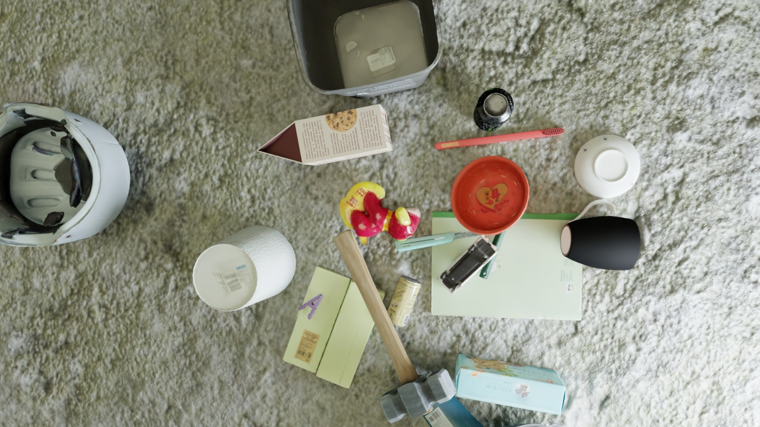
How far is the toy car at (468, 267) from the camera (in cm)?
90.7
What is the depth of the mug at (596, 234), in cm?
87.0
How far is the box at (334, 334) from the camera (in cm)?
96.3
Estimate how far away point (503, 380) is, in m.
0.879
